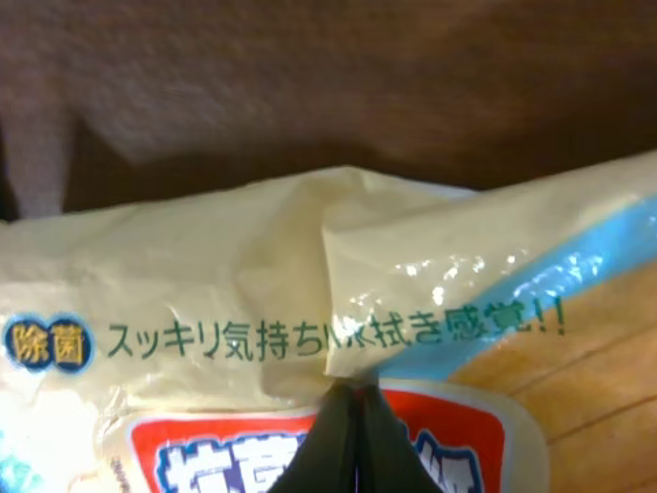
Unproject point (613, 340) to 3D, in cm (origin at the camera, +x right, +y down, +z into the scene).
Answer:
(5.4, 1.8, 8.0)

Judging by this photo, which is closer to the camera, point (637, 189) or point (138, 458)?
point (637, 189)

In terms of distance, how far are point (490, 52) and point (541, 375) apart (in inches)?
2.49

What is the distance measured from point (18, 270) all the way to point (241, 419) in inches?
2.21

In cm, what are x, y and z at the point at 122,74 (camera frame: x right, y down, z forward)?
(-5.0, -4.2, 11.1)

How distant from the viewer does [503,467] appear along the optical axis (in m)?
0.087

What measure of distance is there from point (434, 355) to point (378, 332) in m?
0.012

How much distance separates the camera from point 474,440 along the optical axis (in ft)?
0.288

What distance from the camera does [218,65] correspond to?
10.2cm

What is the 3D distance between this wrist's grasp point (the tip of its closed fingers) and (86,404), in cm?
5.6

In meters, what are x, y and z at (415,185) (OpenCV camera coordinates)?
(0.018, -0.013, 0.092)

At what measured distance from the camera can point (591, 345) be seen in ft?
0.266

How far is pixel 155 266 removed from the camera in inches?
3.59

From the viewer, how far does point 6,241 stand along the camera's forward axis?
101 mm

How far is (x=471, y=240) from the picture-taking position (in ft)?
0.269

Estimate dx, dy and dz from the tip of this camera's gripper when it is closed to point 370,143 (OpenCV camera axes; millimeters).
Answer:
(3, -57, 2)

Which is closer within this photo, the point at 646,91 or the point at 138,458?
the point at 646,91

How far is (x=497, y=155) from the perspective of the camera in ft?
0.290

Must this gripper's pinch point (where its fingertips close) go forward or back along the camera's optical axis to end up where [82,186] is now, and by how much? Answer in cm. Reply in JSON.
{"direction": "forward", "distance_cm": 3.1}

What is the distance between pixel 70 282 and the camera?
0.306 feet

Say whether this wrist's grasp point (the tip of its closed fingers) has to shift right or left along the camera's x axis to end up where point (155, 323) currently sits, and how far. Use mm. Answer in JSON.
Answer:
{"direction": "left", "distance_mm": 40}

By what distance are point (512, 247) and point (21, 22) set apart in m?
0.130

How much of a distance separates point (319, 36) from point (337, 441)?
0.078 meters

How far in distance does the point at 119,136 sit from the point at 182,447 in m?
0.077
